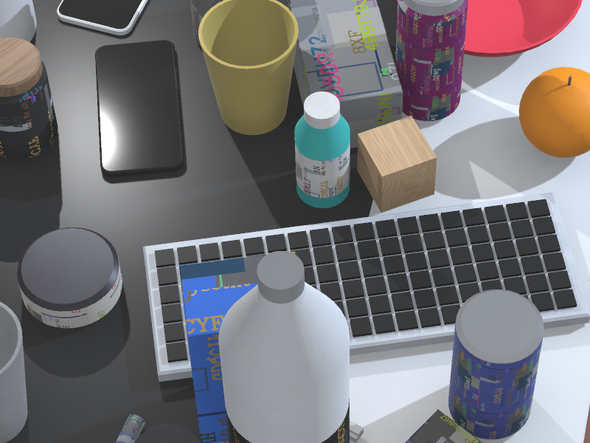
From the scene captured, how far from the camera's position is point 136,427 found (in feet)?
4.536

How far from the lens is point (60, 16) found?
1.659 m

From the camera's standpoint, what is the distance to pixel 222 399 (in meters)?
1.321

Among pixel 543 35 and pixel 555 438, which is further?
pixel 543 35

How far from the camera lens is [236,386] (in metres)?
1.162

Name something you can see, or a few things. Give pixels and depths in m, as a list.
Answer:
- phone (139, 108): 1.586 m
- can (69, 277): 1.443 m

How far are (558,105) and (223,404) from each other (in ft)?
1.333

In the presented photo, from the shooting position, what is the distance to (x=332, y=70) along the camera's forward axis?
1.529m

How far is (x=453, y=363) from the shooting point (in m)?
1.338

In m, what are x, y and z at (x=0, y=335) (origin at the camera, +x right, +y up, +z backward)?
(-0.231, -0.089, -1.366)

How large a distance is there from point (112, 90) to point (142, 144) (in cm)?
7.1

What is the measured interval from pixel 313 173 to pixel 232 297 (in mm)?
249

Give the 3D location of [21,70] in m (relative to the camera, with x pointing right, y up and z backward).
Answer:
(-0.234, 0.129, -1.492)

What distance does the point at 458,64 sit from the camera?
1529 mm

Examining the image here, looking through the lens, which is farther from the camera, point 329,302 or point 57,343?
point 57,343

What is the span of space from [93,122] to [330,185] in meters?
0.239

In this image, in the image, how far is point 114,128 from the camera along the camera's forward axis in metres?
1.572
